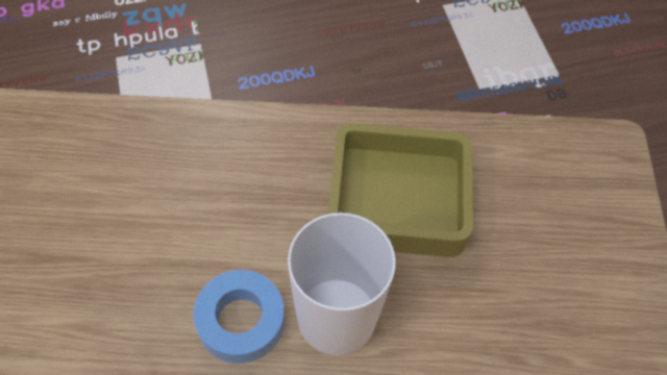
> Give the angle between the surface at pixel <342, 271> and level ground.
about 87 deg
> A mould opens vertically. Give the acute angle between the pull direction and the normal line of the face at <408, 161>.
about 0 deg
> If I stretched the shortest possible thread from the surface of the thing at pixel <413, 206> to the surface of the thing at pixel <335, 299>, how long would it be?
about 2.6 centimetres
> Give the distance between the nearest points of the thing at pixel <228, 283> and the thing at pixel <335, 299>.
about 0.8 centimetres
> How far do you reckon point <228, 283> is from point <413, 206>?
about 15.2 centimetres
